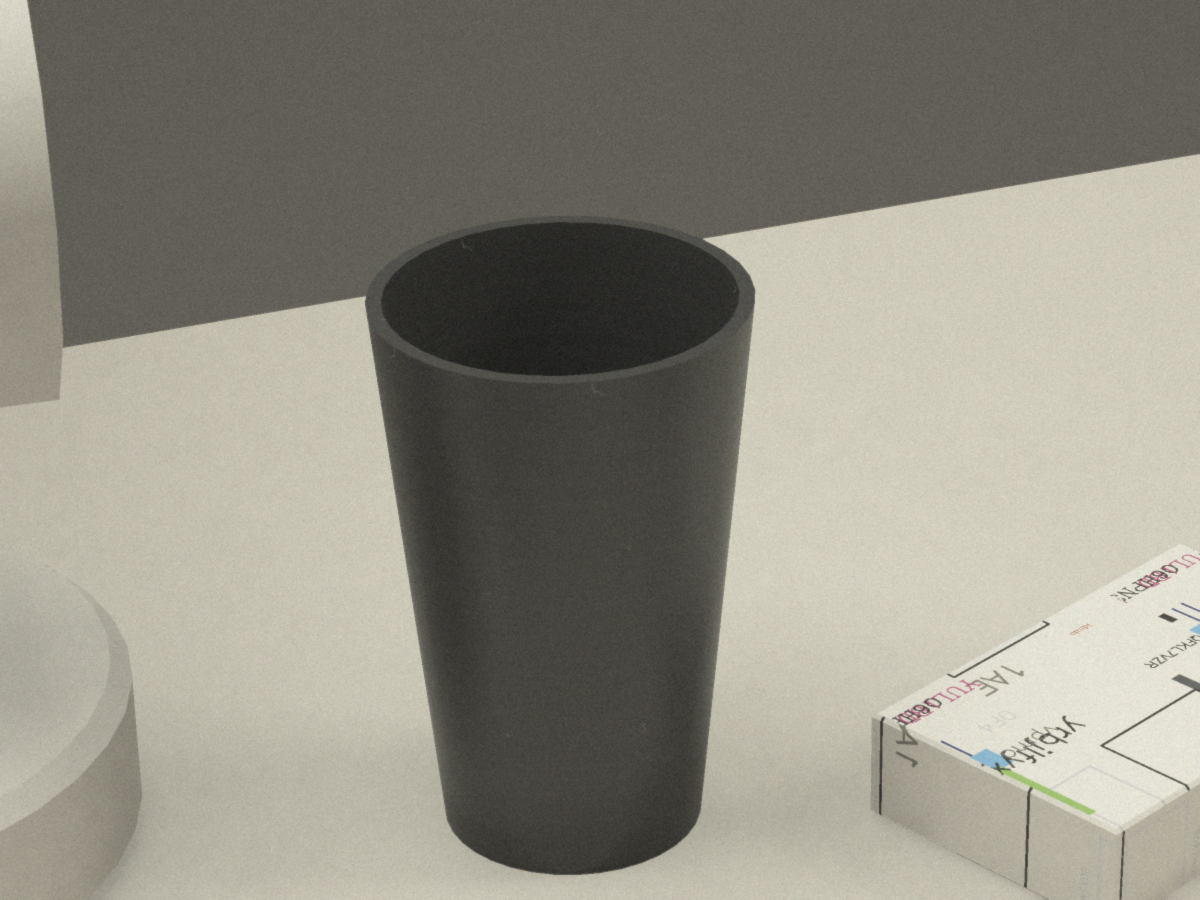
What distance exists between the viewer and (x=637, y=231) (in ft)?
2.599

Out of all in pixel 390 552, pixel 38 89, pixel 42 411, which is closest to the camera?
pixel 38 89

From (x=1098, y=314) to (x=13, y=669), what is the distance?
1.075 ft

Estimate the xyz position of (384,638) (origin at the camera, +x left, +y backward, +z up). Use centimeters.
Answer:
(4.6, -87.7, -4.0)

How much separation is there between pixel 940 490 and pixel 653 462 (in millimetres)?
196

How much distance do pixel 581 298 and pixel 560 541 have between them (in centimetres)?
6.7

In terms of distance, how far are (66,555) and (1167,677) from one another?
253 mm

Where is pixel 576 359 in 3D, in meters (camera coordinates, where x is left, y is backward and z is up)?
(0.005, -0.805, 0.018)

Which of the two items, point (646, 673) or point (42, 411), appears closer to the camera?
point (646, 673)

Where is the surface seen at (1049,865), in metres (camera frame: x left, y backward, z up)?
(-0.085, -0.779, -0.079)

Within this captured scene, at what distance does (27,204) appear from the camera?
2.324 ft

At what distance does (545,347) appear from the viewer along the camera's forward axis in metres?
0.804

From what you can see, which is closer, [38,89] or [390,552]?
[38,89]

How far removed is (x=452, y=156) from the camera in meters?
3.417

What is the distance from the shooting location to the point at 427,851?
80.3cm

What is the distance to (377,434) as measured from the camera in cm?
96.2

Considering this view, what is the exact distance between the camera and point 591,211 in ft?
10.866

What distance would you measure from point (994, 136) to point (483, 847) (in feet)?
8.787

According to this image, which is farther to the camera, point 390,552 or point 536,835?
point 390,552

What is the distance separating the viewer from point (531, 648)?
0.766 meters

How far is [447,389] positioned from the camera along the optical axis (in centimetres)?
74.1

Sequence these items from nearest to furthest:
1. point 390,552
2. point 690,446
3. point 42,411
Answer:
1. point 690,446
2. point 390,552
3. point 42,411

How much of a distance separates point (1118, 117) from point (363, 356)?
252.7cm
